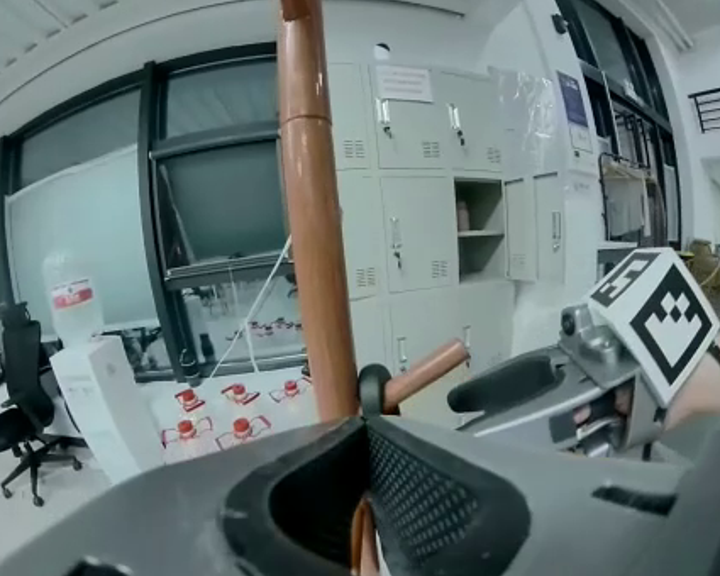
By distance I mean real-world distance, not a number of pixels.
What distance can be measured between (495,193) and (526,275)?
0.380m

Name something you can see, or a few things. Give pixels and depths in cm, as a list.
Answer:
- pole (314, 199): 14.1 cm

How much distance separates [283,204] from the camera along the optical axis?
5.157 feet

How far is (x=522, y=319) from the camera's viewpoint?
40.98 inches

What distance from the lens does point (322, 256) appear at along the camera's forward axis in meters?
0.148

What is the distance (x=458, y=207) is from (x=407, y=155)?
0.353 m

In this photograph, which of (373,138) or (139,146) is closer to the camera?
(373,138)

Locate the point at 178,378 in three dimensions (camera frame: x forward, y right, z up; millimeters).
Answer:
(1462, -1230, -615)

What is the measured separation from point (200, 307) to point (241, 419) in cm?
108.0

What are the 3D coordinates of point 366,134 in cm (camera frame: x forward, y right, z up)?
(82.3, 2.5, 54.0)

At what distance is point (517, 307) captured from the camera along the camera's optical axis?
1.077m

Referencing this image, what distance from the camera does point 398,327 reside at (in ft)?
3.158

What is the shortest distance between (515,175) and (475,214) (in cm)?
27.0

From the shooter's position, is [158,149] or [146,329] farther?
[146,329]

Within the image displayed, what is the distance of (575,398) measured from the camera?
11.4 centimetres

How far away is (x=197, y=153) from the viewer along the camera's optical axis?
136.5 cm

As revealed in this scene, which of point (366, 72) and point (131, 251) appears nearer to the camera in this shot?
point (366, 72)

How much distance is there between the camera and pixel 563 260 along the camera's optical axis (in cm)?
78.7
